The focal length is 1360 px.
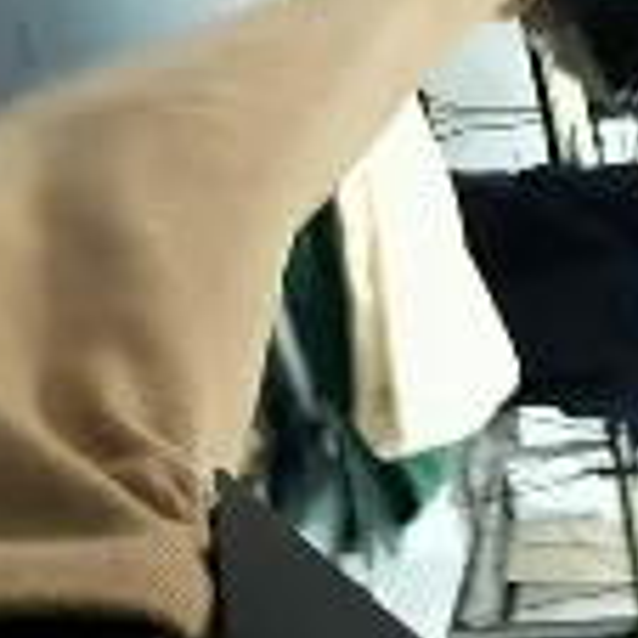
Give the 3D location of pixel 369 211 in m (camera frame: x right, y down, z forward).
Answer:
(0.034, -0.072, 0.922)

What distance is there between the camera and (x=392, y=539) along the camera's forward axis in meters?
1.021

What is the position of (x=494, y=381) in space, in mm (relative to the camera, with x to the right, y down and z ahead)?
(129, 46, 1023)

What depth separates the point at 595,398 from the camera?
70.84 inches

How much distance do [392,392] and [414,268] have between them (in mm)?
87

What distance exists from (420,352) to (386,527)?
0.478ft

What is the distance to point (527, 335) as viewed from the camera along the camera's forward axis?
5.866 ft

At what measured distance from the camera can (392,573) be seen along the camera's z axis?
42.64 inches

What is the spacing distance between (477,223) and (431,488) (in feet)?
2.892

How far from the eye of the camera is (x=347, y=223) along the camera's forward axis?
91.4 centimetres

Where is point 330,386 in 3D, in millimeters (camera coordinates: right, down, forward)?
(8, 48, 967)

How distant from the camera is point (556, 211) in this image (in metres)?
1.790

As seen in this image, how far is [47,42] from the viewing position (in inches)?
25.74

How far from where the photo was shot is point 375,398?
3.131 ft

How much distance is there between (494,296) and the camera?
180.4 cm

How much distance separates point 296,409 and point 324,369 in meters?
0.039
